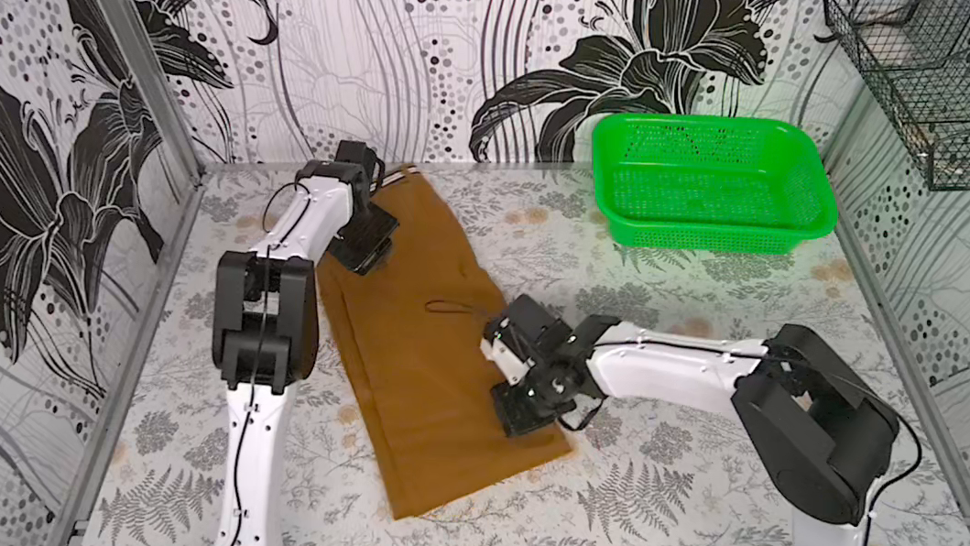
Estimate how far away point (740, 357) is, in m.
0.539
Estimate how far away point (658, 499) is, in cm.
85.8
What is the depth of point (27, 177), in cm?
81.9
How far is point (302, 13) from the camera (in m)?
1.035
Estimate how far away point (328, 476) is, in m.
0.884
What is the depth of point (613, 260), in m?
1.102
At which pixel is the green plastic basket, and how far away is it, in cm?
(668, 183), 121.1 cm
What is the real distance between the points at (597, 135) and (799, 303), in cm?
42.7
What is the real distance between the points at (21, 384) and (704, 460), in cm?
87.3
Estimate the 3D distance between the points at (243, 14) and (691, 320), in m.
0.839
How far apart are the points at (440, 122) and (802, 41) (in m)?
0.616
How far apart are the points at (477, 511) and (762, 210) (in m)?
0.711
